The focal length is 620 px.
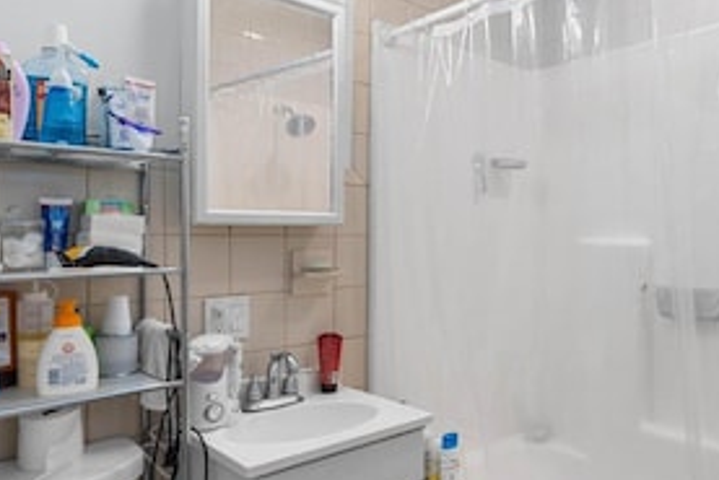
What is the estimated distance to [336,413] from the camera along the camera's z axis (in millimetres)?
1635

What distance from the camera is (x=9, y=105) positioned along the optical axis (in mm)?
1199

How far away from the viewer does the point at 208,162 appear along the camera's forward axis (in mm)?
1580

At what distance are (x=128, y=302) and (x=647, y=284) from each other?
3.76 ft

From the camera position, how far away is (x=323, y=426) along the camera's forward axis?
163cm

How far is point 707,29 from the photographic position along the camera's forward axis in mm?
1173

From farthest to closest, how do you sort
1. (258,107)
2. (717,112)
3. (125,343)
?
(258,107) → (125,343) → (717,112)

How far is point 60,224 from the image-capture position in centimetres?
136

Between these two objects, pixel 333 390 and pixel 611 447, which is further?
pixel 333 390

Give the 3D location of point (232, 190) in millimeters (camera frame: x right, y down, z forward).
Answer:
(-287, -123, 1634)

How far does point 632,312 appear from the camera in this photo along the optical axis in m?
1.40

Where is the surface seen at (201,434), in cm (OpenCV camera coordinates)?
(-31, 41, 141)

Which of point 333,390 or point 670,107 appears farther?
point 333,390

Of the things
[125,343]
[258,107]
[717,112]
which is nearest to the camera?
[717,112]

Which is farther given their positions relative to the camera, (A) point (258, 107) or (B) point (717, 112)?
(A) point (258, 107)

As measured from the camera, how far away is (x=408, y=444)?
1.46 m

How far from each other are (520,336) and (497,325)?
8 cm

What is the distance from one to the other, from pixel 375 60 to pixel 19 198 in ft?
3.36

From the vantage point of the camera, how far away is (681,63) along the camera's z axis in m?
1.21

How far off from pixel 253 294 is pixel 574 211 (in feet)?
2.88

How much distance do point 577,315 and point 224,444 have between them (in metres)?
0.87

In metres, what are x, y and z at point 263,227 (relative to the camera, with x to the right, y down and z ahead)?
(-0.23, -0.04, 1.75)

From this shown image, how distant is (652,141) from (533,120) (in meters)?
0.37
